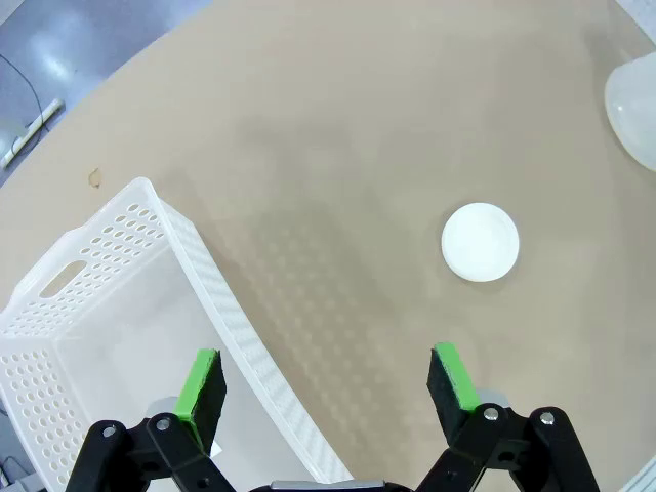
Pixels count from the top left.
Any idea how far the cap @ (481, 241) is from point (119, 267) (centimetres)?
about 26.3cm

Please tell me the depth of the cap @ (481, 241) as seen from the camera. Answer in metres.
about 0.234m

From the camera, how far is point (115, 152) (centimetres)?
about 28.2cm

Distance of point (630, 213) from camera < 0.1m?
no

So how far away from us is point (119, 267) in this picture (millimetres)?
about 253mm

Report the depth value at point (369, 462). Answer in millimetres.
about 232mm

